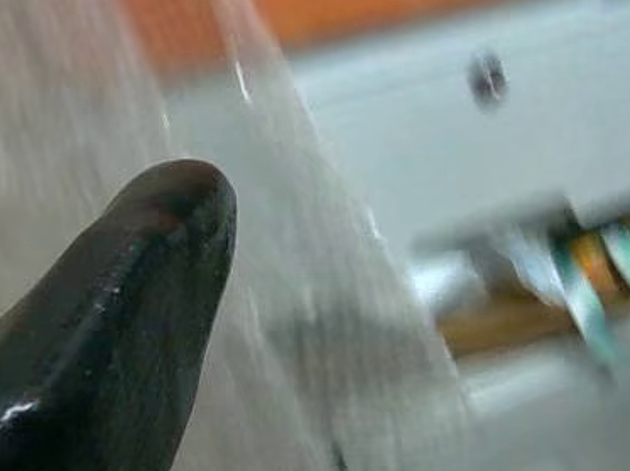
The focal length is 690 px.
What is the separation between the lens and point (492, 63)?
372 mm

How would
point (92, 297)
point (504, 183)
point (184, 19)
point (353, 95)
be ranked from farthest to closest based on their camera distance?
point (504, 183) > point (353, 95) > point (184, 19) > point (92, 297)

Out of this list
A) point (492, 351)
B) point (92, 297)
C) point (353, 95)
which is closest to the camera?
point (92, 297)

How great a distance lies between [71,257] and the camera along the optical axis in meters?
0.074

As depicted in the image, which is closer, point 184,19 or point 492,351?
point 184,19

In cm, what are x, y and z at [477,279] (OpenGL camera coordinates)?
(11.0, -3.0, -46.3)

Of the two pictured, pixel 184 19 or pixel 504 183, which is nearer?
pixel 184 19

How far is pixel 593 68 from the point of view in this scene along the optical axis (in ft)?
1.294

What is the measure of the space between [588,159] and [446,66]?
13.5cm

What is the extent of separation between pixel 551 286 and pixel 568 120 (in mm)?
129

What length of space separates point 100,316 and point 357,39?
0.961ft

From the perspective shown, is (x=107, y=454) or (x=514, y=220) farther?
(x=514, y=220)

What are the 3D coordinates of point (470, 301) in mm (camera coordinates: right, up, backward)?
(107, -46, -474)

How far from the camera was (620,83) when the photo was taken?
407 mm

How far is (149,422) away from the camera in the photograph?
0.078 m

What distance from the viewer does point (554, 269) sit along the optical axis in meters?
0.476

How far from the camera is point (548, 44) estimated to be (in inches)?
14.82

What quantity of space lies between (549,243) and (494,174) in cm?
8.3

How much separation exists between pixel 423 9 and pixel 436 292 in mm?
194

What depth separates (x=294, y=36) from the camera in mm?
324

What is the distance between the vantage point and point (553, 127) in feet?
1.349

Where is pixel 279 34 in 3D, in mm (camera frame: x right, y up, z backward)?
(-17, 94, -320)
